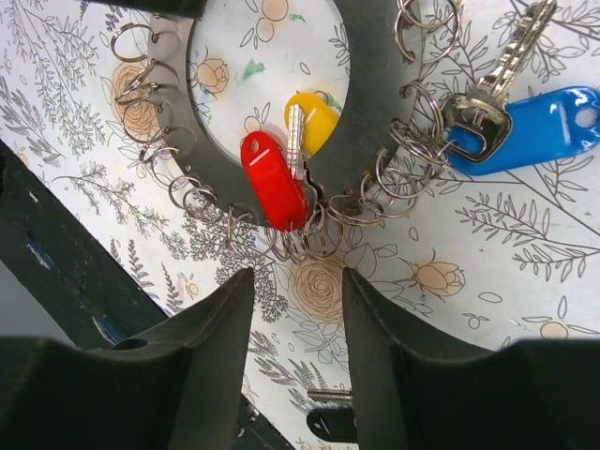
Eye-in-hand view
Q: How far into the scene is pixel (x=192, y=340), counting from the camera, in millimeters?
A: 76
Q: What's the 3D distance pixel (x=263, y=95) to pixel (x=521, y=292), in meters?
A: 0.137
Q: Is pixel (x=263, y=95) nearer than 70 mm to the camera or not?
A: no
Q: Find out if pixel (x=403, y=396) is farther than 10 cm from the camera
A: no
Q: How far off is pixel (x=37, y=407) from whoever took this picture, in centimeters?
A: 3.3
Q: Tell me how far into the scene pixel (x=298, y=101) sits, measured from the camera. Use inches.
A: 6.2
